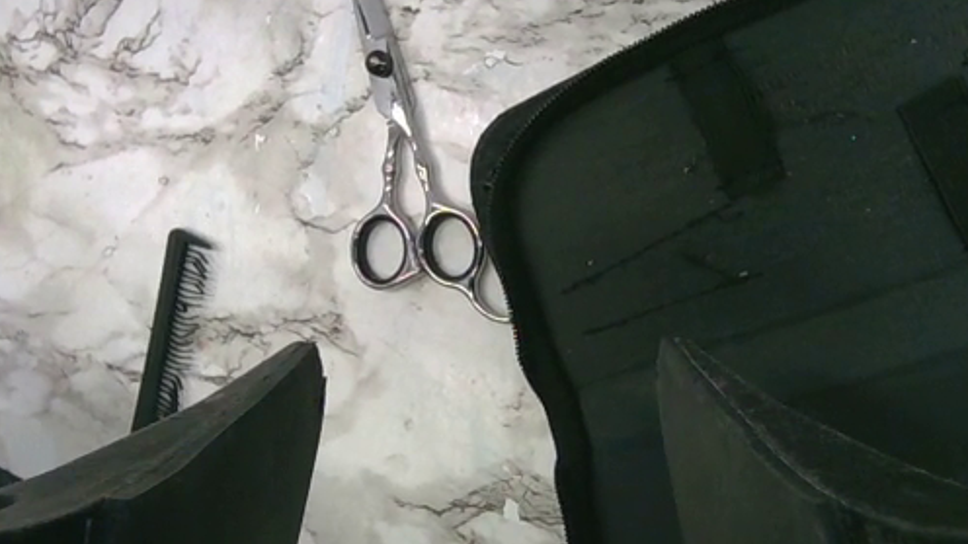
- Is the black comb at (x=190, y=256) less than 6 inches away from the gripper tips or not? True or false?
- false
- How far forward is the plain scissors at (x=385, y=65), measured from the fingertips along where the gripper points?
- 5.4 inches
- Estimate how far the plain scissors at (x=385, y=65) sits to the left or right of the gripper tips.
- left: 1.5 inches
